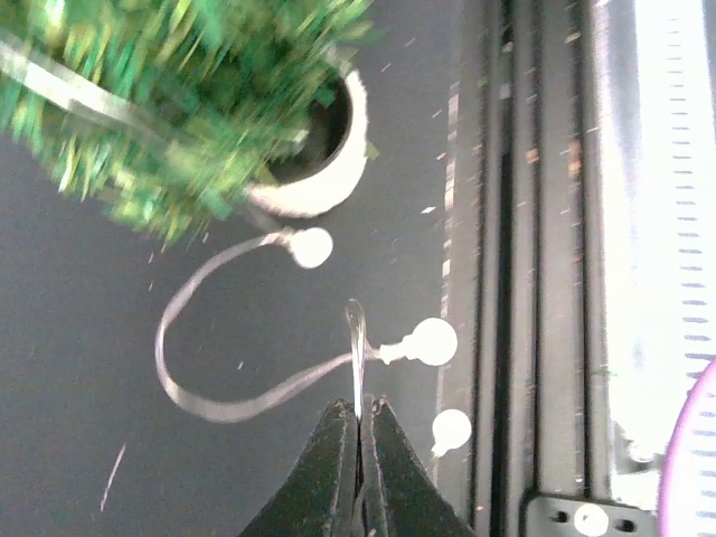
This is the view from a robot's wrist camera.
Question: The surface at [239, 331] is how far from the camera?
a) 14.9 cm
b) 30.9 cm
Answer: b

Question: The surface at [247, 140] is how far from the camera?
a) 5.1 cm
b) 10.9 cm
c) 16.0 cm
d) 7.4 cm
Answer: c

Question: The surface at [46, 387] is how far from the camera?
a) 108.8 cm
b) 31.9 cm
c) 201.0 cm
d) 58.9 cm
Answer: b

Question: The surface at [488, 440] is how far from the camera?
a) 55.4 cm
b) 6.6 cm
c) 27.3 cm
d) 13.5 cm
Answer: c

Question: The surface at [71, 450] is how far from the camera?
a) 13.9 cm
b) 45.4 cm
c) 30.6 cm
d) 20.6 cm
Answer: c

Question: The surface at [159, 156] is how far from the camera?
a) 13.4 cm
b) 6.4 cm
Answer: a

